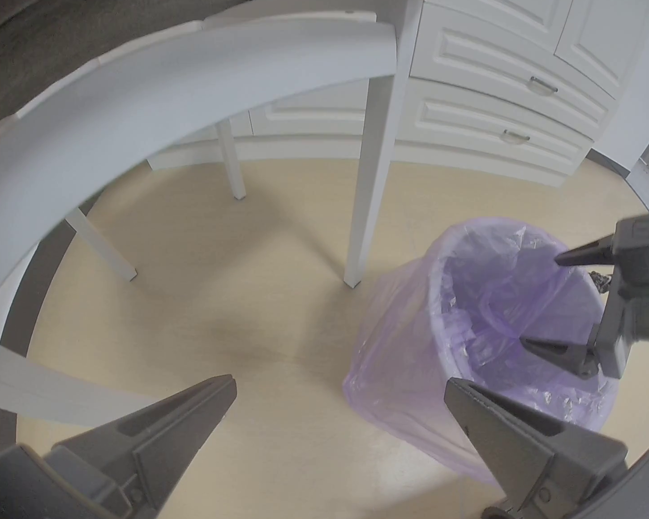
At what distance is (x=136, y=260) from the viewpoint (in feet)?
1.541

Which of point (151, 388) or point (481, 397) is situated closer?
point (481, 397)

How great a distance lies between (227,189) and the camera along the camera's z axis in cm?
60.1

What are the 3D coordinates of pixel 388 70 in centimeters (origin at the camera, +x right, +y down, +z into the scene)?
(4.7, -14.4, 14.3)

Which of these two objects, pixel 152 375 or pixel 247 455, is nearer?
pixel 247 455

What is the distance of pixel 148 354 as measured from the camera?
0.352 m

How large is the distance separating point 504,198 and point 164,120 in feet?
2.789

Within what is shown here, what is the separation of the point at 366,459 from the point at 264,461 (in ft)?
0.496

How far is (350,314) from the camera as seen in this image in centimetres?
40.7

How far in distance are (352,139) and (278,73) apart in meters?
0.612

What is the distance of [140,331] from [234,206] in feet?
1.171

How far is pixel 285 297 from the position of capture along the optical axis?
0.426 m

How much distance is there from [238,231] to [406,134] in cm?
52.8

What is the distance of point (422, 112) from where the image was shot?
536 mm

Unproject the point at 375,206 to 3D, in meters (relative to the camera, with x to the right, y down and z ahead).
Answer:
(0.064, -0.068, 0.287)

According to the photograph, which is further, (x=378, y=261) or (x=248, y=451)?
(x=378, y=261)

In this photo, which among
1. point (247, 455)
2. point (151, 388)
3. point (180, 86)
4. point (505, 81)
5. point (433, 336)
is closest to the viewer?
point (180, 86)

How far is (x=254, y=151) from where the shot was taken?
2.157 ft

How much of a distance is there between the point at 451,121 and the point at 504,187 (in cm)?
31.2

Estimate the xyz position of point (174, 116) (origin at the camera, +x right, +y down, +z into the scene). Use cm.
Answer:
(-5.5, -5.3, 6.9)

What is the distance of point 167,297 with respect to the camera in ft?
1.378

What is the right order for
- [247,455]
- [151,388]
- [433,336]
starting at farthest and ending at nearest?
[151,388] > [247,455] > [433,336]

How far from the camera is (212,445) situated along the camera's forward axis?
0.276 metres
